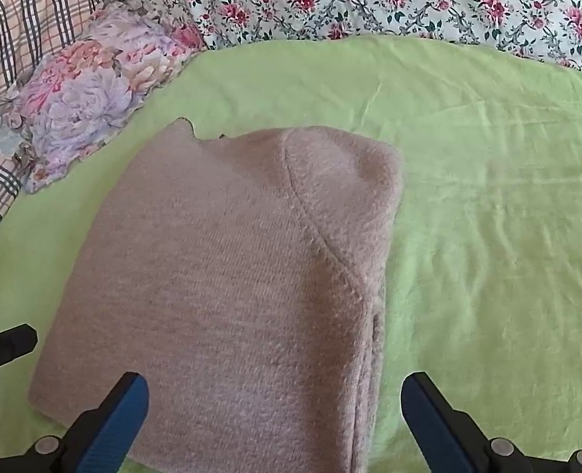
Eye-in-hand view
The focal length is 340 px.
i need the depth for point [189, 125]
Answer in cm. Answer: 37.7 centimetres
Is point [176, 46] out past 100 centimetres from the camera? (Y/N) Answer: N
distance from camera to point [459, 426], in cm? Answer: 7.1 centimetres
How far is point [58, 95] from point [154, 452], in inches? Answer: 24.1 inches
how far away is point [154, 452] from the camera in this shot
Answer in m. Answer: 0.137 metres
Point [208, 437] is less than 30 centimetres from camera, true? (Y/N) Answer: Y
